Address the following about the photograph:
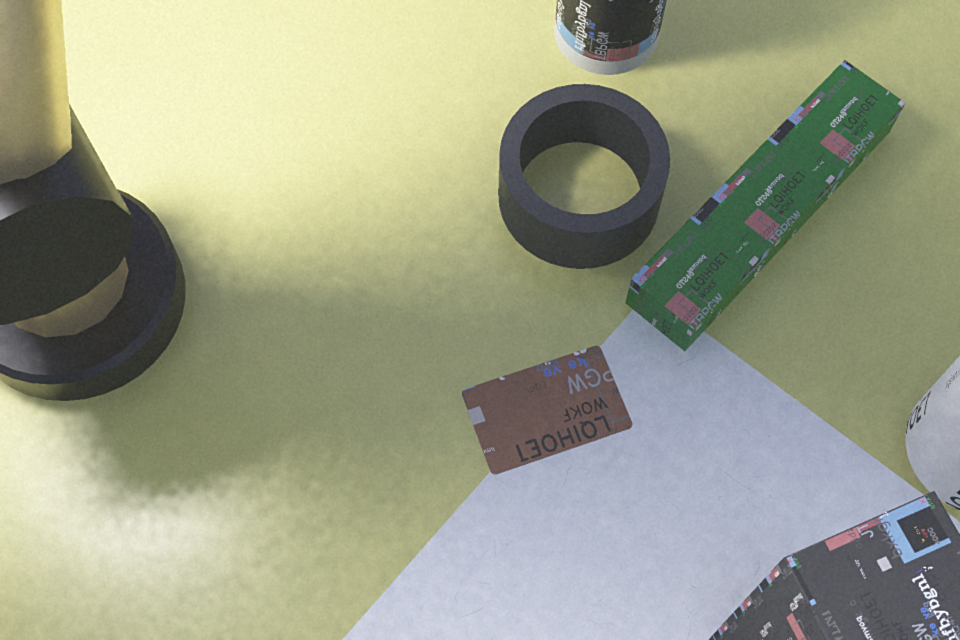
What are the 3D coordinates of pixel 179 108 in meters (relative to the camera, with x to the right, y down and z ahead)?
(-0.190, -0.134, 0.840)

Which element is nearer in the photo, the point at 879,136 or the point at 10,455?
the point at 10,455

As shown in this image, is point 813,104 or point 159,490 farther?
point 813,104

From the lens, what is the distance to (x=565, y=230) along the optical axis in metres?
0.753

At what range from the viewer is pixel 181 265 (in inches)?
31.02

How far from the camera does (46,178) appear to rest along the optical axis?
605mm

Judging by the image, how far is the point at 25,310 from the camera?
2.173 ft

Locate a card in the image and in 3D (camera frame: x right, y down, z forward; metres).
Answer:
(546,409), at (0.038, 0.051, 0.759)

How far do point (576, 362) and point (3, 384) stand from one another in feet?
1.088

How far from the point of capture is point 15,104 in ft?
1.825

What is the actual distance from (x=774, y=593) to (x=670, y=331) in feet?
0.760

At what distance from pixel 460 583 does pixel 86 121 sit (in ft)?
1.235

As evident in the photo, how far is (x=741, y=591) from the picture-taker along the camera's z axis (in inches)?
28.30

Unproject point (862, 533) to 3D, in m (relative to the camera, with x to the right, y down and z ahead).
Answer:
(0.155, 0.086, 0.536)

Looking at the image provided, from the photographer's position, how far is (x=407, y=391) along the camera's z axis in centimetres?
76.5

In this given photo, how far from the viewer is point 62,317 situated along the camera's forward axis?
719mm

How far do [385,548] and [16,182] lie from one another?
0.910 feet

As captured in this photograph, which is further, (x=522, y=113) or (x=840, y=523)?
(x=522, y=113)
